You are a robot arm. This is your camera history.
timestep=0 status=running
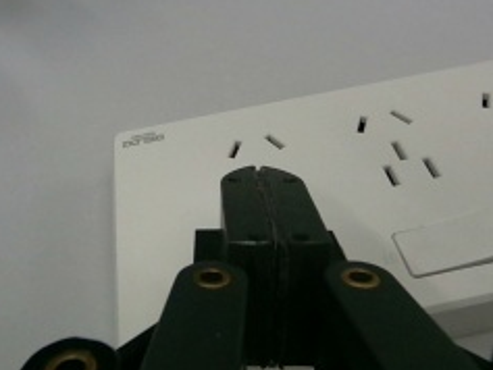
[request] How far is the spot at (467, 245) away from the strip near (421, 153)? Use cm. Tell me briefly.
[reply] I'd say 3.4 centimeters.
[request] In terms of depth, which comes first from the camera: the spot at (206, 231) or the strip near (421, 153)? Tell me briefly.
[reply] The spot at (206, 231) is closer to the camera.
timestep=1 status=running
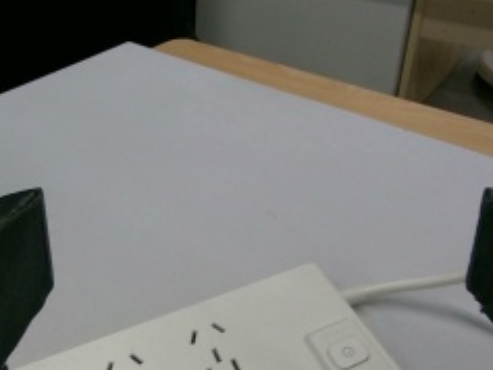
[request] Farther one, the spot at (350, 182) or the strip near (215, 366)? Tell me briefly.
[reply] The spot at (350, 182) sits farther back.
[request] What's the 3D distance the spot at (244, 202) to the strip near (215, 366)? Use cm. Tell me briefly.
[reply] ~15.4 centimeters
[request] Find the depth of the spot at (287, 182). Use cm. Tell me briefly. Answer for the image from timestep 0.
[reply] It's 10.6 centimeters away.
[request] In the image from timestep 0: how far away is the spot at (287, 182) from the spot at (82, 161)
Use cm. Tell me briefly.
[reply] Somewhere around 11.2 centimeters.
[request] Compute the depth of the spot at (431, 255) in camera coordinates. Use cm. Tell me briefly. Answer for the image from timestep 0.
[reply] The depth is 12.3 centimeters.
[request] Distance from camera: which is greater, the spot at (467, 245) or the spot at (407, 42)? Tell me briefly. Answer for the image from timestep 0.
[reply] The more distant is the spot at (407, 42).
